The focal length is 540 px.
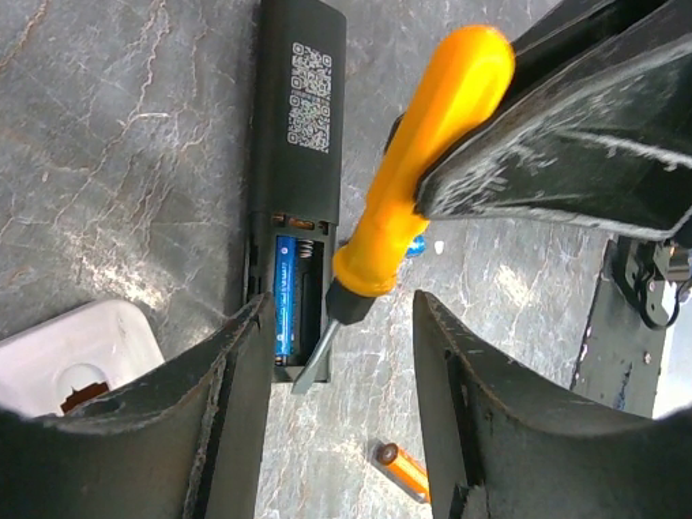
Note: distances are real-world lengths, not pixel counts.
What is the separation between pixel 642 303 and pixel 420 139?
35.3 cm

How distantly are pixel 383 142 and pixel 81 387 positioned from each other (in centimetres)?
16.5

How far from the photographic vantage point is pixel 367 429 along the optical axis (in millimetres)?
228

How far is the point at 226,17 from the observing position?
0.198m

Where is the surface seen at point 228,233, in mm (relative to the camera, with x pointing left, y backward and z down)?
(42, -192, -9)

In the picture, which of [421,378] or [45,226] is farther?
[45,226]

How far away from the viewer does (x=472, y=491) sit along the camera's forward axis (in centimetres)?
8.2

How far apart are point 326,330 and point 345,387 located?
1.43 inches

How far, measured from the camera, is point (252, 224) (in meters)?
0.191

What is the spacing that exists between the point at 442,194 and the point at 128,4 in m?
0.130

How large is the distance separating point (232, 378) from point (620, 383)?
1.195 feet

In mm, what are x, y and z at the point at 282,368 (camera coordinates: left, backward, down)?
(23, -195, 39)

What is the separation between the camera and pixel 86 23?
6.50 inches

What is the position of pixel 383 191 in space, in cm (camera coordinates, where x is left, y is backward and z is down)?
(-0.9, -12.9, -1.6)

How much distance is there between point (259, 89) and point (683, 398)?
1.490ft

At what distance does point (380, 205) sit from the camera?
0.427ft

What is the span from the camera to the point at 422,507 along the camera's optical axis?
0.243 meters

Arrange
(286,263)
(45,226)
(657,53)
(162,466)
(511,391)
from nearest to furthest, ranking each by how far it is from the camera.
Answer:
(162,466)
(511,391)
(657,53)
(45,226)
(286,263)

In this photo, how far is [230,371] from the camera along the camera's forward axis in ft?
0.313

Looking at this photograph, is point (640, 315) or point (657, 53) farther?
point (640, 315)

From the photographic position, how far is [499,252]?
302mm

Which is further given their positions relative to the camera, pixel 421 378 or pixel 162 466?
pixel 421 378

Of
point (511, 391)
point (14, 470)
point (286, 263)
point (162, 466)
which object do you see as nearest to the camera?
point (14, 470)
